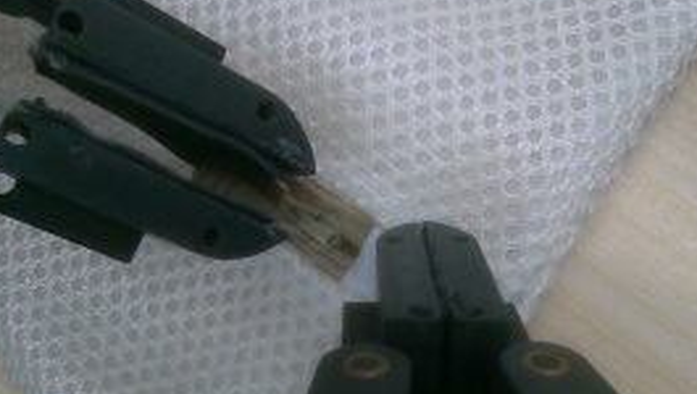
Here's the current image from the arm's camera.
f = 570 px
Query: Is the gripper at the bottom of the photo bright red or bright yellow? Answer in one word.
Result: Black
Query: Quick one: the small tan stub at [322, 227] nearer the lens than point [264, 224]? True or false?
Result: False.
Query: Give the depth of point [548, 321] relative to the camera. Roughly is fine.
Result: 4 in.
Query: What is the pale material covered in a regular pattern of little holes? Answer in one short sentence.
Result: It is a piece of white mesh fabric.
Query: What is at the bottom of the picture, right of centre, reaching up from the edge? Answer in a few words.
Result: A closed robot gripper
